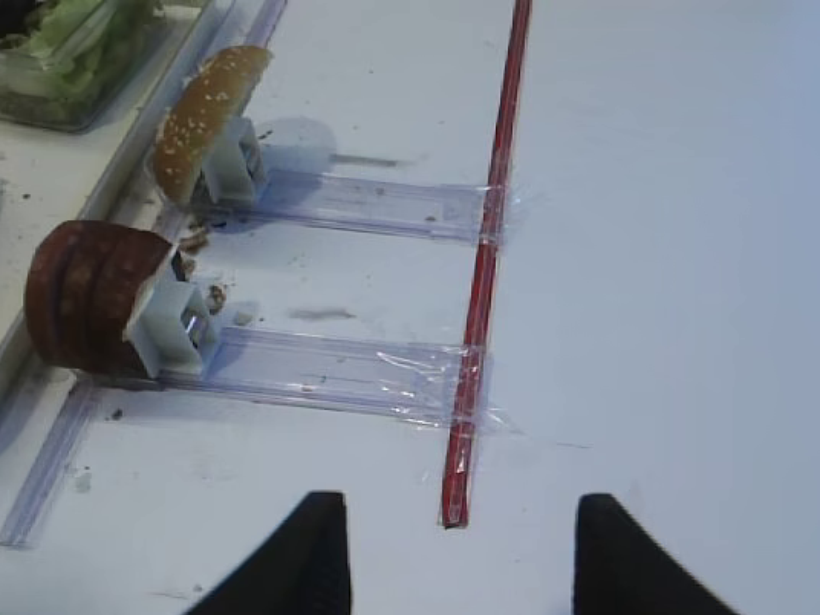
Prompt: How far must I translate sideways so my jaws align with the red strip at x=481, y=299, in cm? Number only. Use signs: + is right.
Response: 1

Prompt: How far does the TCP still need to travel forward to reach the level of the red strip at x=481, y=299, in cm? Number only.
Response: 25

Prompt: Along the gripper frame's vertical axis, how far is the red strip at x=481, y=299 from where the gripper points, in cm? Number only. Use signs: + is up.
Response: -4

